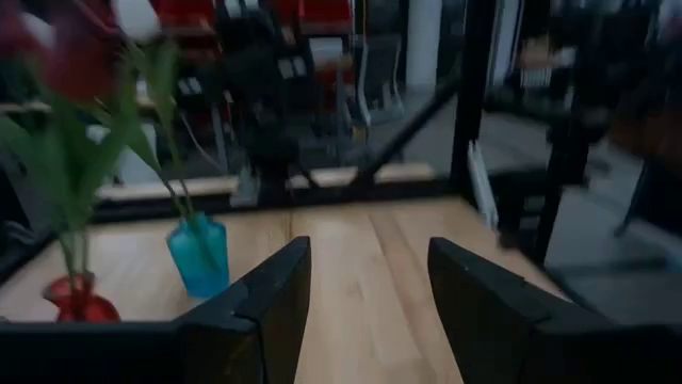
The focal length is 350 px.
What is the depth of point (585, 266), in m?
1.81
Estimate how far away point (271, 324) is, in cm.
6.4
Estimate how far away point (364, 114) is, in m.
3.08
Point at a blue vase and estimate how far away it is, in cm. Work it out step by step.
Location: (205, 268)
Edge pixels: (177, 267), (226, 245)
Apparent size = sqrt((226 - 177)^2 + (267 - 245)^2) = 54 px
Actual size: about 5.8 cm
Distance from the camera = focal length * actual size / apparent size = 350 * 5.8 / 54 = 37.6 cm
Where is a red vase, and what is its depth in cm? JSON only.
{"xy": [86, 307], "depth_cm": 29.4}
